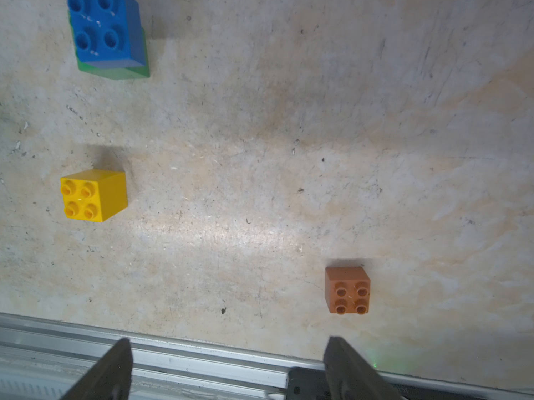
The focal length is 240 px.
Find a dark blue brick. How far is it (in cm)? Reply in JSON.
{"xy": [105, 10], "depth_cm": 12.8}
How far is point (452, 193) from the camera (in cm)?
18.5
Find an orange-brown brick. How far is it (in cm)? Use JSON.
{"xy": [347, 280], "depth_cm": 19.9}
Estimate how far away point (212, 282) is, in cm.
24.2
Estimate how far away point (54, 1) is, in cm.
18.5
